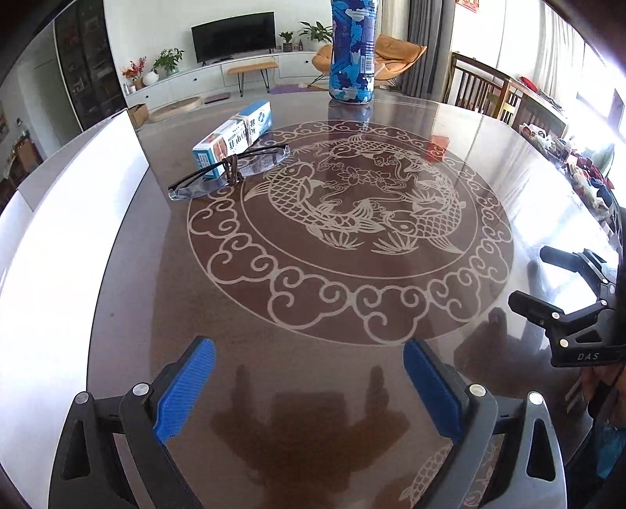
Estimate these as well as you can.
What depth would a depth sensor at the camera report for the table at (313, 305)? [mm] Return JSON.
=> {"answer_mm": 160}
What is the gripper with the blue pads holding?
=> Nothing, it's empty.
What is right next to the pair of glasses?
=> A small blue and white box.
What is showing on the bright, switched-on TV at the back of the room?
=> The TV's screen is dark, so it isn't showing anything.
